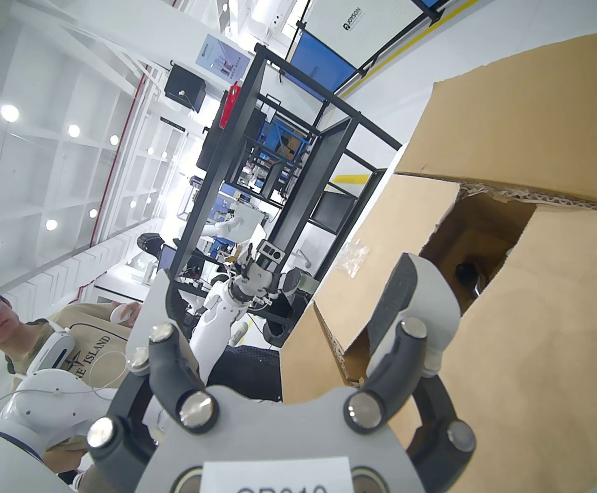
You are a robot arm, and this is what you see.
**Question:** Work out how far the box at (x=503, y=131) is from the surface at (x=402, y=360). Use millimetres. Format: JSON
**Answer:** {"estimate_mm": 228}

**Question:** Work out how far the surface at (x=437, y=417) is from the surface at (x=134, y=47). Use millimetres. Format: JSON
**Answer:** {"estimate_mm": 4726}

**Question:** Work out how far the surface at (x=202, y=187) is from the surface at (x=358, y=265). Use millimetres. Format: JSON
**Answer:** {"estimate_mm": 580}

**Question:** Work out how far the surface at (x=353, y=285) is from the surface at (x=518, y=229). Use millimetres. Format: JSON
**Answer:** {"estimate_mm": 200}

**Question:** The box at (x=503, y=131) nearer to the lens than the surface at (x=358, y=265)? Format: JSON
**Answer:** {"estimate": true}

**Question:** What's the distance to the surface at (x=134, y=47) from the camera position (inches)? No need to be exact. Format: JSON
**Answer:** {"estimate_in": 120}

